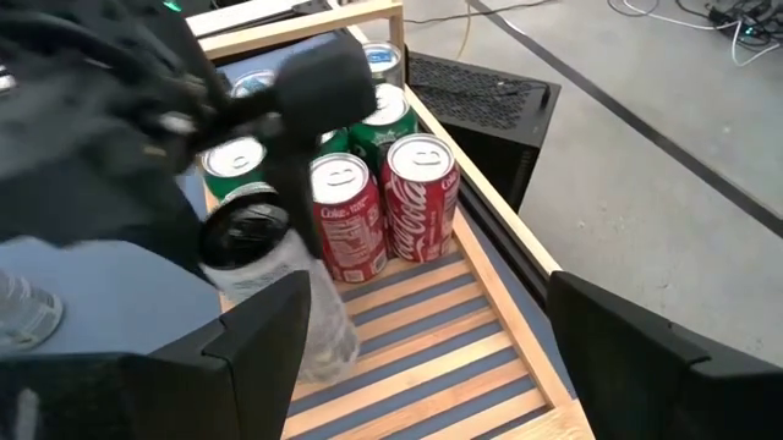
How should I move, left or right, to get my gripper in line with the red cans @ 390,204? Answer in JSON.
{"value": "left"}

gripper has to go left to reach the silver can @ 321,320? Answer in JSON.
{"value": true}

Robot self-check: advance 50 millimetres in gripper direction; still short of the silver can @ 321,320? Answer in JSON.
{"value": true}

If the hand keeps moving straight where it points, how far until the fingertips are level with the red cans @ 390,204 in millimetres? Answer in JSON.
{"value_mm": 226}

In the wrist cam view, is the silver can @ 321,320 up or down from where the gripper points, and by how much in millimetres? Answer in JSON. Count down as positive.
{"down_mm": 90}

